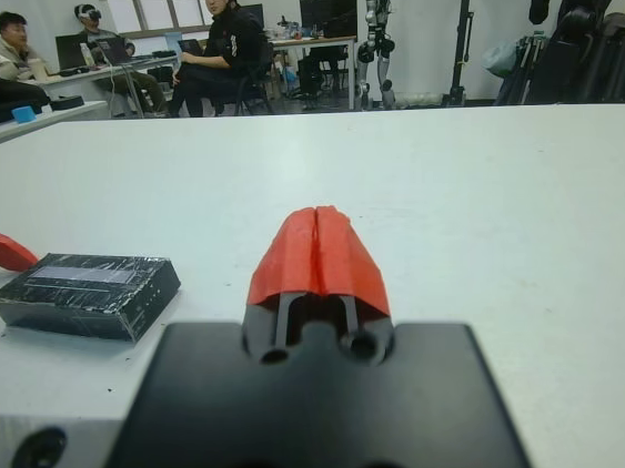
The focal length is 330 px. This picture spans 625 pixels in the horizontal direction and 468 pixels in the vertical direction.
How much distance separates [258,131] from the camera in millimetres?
657

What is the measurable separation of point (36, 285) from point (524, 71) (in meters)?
2.83

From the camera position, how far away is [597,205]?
0.951 feet

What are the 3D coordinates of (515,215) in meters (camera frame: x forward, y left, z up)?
(0.288, -0.177, 0.016)

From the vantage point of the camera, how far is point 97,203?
407 millimetres

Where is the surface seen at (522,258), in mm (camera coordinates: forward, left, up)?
(236, -150, -18)

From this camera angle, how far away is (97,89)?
3.08 meters

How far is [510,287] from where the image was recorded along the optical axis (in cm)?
21.2

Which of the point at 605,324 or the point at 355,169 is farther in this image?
the point at 355,169

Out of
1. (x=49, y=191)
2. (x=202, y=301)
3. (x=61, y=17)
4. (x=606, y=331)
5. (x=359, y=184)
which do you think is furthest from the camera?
(x=61, y=17)

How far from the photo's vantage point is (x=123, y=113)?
10.831ft

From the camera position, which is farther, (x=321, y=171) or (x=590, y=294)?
(x=321, y=171)

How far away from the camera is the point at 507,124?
53.2cm

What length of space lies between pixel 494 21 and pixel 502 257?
313.1cm

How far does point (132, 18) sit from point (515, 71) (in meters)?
3.86

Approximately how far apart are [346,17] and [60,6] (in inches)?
103.93

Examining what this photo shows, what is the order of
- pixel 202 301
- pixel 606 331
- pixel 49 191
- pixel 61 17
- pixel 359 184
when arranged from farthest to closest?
pixel 61 17, pixel 49 191, pixel 359 184, pixel 202 301, pixel 606 331

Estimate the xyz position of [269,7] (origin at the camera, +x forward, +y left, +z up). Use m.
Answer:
(3.494, 0.446, 2.339)

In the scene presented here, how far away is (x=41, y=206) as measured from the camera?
0.42 m

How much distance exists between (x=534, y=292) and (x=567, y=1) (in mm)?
1869

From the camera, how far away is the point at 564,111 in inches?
22.30

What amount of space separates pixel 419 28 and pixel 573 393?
3249 mm

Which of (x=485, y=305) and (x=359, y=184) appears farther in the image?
(x=359, y=184)
